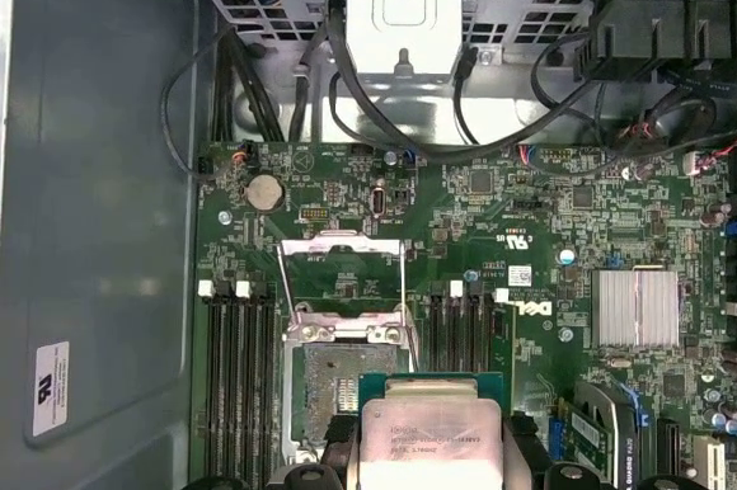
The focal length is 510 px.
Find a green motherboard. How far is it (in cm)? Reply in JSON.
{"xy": [506, 243], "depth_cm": 28.6}
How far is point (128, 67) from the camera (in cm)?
21.9
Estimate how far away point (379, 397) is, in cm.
15.7
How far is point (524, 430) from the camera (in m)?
0.140
